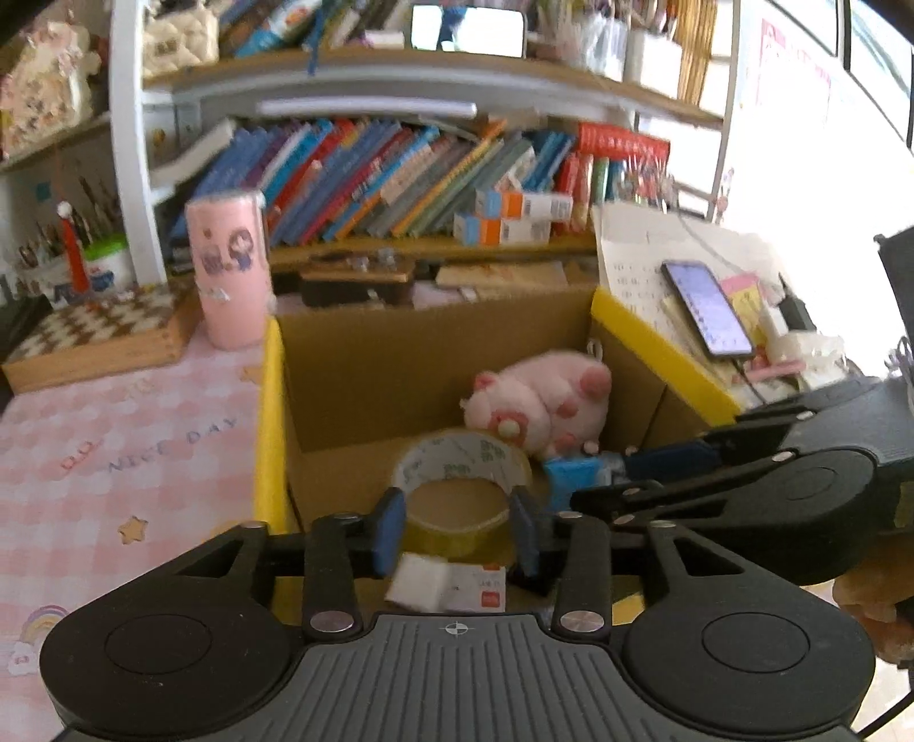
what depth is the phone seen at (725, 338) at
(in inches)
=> The camera sees the phone seen at (725, 338) at a depth of 16.8 inches.
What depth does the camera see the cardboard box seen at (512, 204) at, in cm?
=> Looking through the camera, the cardboard box seen at (512, 204) is about 59.3 centimeters away.
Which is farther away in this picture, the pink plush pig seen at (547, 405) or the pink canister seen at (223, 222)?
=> Of the pink plush pig seen at (547, 405) and the pink canister seen at (223, 222), the more distant from the viewpoint is the pink canister.
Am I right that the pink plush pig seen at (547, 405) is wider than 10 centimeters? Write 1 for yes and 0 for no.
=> 0
